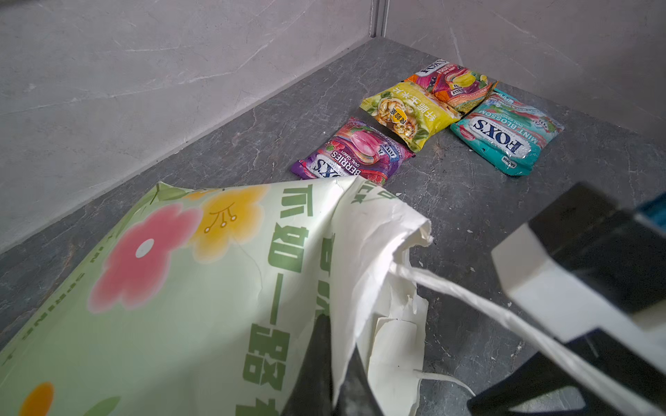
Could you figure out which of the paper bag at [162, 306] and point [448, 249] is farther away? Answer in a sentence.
Point [448, 249] is farther.
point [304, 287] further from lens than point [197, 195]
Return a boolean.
false
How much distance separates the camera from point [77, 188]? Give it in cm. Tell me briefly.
36.5 centimeters from the camera.
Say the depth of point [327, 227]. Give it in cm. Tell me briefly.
Estimated at 12.1 centimeters.
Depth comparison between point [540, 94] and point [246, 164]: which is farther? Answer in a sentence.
Point [540, 94] is further.
